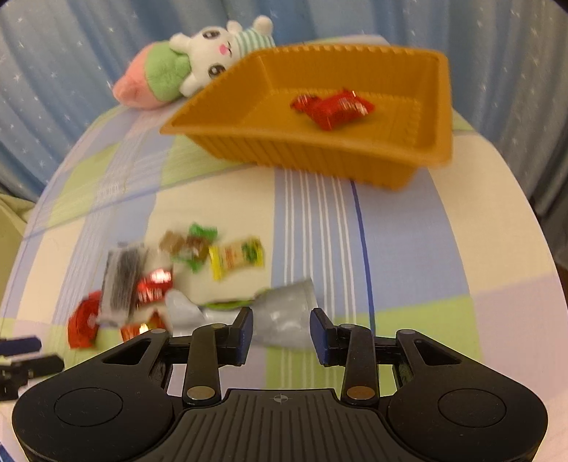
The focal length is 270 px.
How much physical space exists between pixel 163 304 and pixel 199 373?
6.98 inches

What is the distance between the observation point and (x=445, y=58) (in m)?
0.222

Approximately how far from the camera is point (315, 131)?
11.41 inches

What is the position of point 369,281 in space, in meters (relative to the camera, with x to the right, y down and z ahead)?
(0.061, 0.036, 0.186)

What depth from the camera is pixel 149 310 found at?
21.7cm

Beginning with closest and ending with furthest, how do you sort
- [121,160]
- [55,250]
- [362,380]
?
[362,380], [55,250], [121,160]

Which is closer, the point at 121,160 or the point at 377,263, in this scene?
the point at 377,263

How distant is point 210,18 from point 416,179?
57.6 cm

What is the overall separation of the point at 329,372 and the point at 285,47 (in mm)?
385

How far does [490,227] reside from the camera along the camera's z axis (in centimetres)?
18.0

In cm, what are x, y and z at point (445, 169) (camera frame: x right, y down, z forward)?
(15.4, -6.1, 22.5)

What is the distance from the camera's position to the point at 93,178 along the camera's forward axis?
39.4 centimetres

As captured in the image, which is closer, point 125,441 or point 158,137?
point 125,441

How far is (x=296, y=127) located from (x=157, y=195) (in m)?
0.184

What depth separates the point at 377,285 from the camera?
18.3 cm

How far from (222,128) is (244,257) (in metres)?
0.112

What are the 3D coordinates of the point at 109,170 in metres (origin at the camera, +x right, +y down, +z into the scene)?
(-0.294, -0.108, 0.389)

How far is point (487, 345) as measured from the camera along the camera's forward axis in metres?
0.134

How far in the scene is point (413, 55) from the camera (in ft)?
0.804

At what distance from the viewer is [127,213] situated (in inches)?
11.99

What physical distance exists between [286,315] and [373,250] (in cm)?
9.0

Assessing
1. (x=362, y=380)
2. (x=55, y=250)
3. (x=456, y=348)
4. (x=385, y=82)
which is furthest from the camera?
(x=55, y=250)
